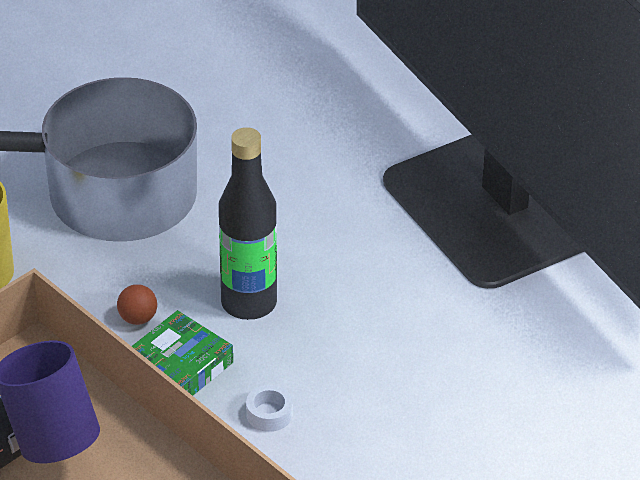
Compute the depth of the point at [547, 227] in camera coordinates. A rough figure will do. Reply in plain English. Approximately 2.7 m.
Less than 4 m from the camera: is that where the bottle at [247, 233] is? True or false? true
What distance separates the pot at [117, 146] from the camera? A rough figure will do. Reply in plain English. Somewhere near 2.8 m.
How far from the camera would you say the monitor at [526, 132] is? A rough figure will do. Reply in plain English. It's 2.6 m away.
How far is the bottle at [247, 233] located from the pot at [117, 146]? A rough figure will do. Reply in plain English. That's roughly 0.3 m.
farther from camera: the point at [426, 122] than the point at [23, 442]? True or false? true
